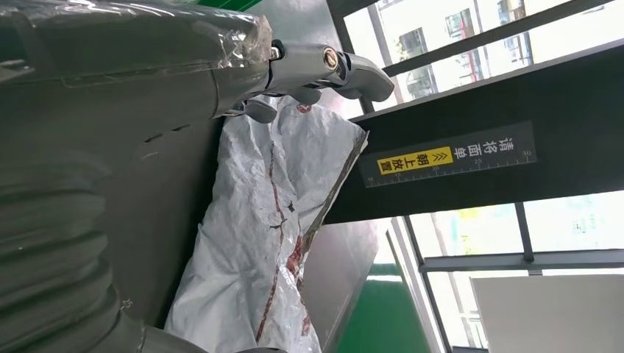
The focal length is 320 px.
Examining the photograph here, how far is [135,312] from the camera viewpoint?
0.231 m

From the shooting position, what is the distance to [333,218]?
45.1 centimetres
